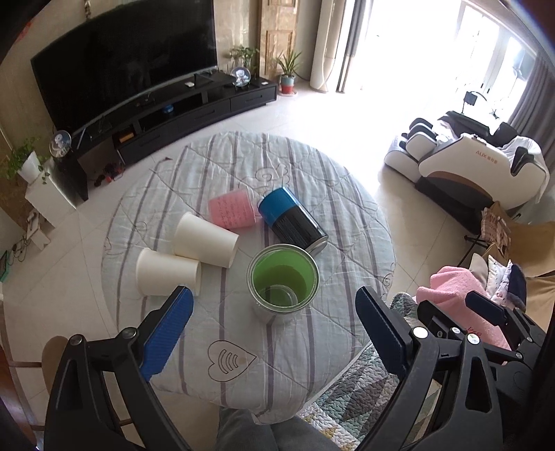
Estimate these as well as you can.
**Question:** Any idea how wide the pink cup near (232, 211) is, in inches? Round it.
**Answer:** 3 inches.

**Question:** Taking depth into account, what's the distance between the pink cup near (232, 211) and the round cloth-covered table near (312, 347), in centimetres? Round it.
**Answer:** 23 centimetres.

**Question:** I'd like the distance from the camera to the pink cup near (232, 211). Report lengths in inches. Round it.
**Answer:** 13 inches.

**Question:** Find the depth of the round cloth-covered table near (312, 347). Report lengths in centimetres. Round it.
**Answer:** 27 centimetres.

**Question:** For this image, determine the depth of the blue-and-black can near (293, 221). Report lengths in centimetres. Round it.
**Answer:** 31 centimetres.

